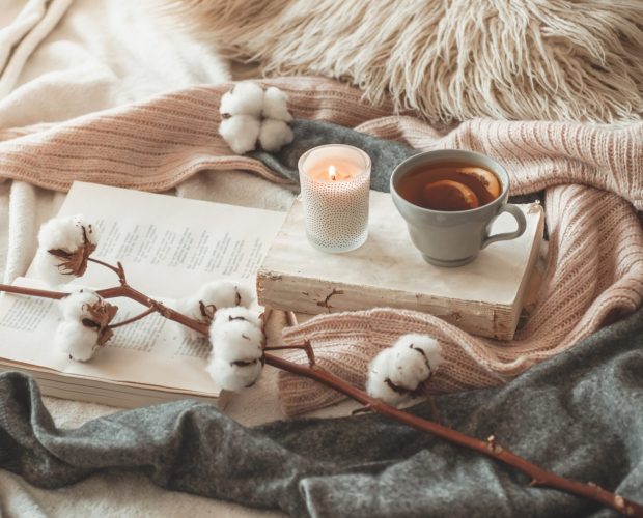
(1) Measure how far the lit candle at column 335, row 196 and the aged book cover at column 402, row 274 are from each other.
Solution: approximately 7.7 centimetres
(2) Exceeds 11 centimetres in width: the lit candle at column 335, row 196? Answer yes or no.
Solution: no
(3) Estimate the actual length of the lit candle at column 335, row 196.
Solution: approximately 8.2 centimetres
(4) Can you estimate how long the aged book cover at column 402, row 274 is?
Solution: approximately 20.3 centimetres
